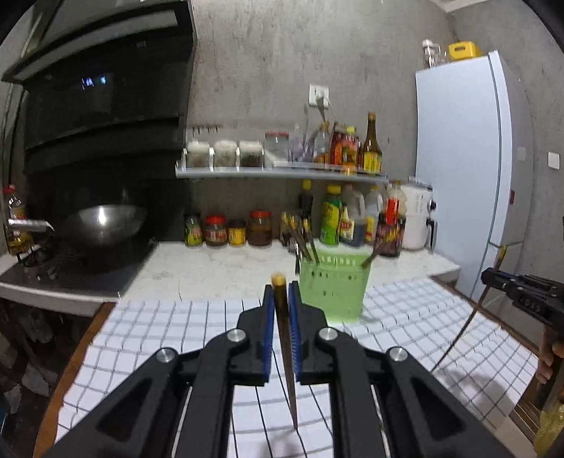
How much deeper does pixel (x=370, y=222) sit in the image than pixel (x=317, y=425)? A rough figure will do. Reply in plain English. It's 690 mm deeper.
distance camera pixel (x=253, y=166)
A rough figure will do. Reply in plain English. 763 mm.
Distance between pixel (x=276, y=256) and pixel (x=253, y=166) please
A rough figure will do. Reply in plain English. approx 325 mm
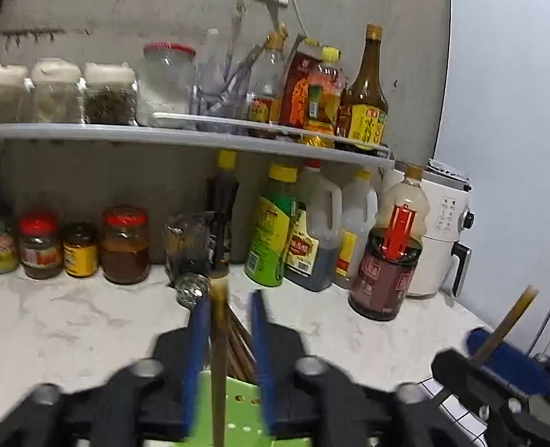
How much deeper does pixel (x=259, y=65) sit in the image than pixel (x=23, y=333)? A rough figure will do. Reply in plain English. It's 169 mm deeper.
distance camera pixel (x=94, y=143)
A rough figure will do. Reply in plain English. 517 mm.
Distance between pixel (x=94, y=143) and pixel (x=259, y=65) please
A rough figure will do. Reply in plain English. approx 329 mm
